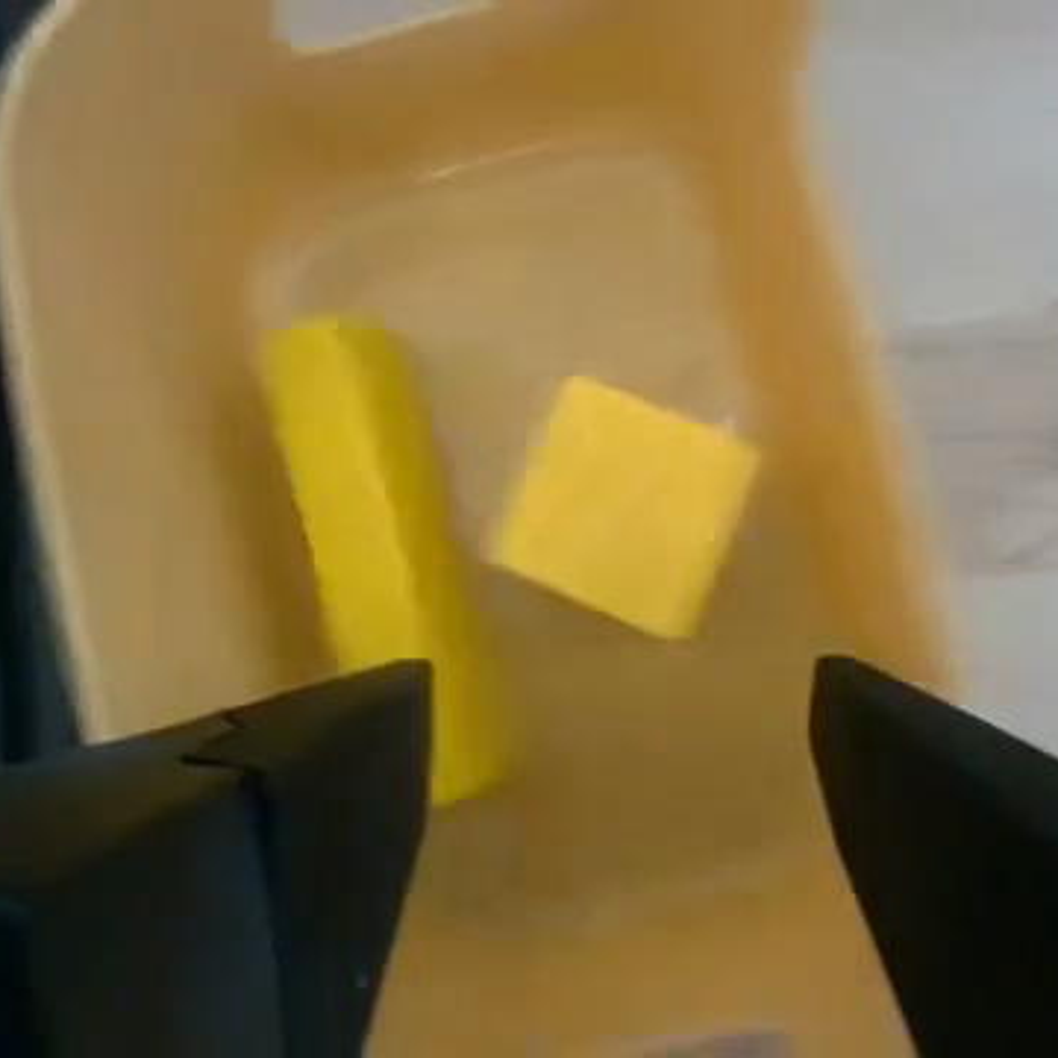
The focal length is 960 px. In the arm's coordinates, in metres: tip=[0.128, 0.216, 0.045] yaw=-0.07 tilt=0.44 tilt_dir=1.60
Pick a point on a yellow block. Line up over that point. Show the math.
Yellow block: at (621, 518)
Going straight down, the gripper lands at: (610, 677)
Gap right in the image ≈ 0.001 m
Gap up in the image ≈ 0.023 m
Image right, in the arm's axes = (cos(yaw), sin(yaw)) = (cos(-0.07), sin(-0.07)) = (0.998, -0.070)
Image up, in the arm's axes = (-sin(yaw), cos(yaw)) = (0.070, 0.998)
Move = gap right × image right + gap up × image up = 0.001 × (0.998, -0.070) + 0.023 × (0.070, 0.998) = (0.003, 0.023) m
Target = tip + move = (0.128, 0.216) + (0.003, 0.023) = (0.131, 0.239) m
Length of the move = √(0.003² + 0.023²) = 0.023 m
Already lined up (within 0.02 m)? 0.023 ≥ 0.02, so no
